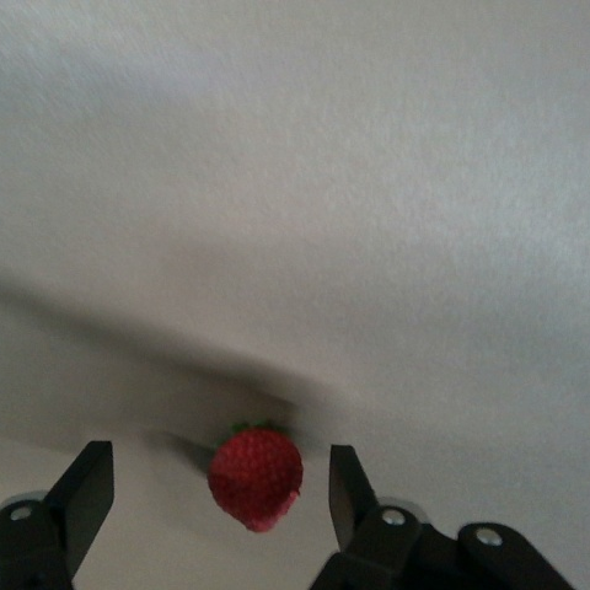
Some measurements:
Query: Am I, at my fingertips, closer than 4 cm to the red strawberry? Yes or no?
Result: yes
